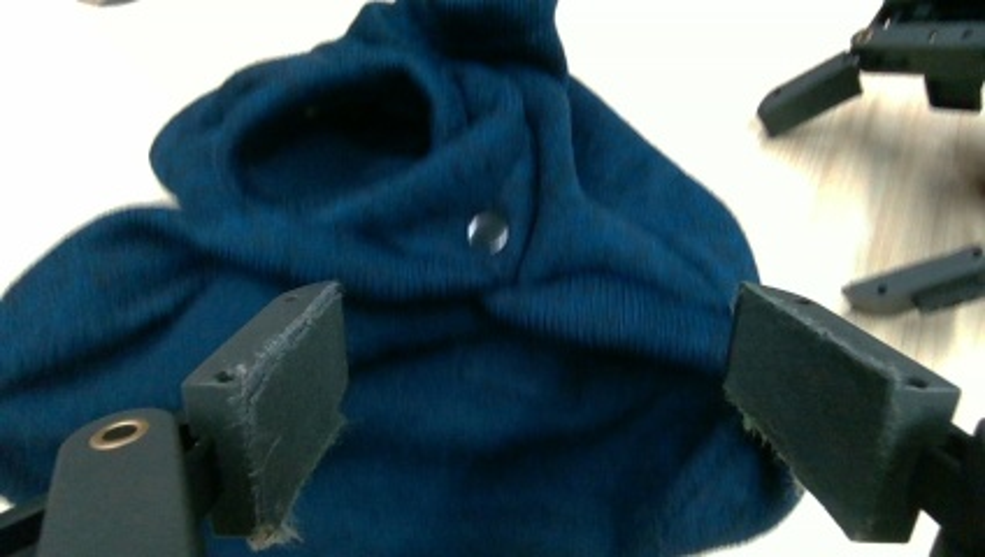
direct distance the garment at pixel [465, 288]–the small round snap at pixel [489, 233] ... 1.8 centimetres
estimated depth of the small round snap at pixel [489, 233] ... 14.3 centimetres
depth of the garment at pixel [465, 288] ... 13.7 centimetres
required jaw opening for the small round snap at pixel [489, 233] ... 1.1 centimetres
